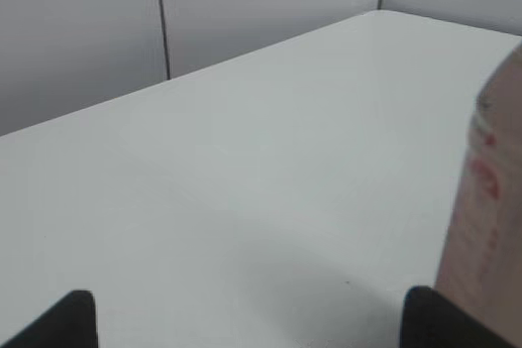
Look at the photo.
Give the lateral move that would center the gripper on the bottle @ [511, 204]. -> Right 3.1 in.
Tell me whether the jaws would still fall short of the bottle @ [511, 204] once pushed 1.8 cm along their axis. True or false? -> True.
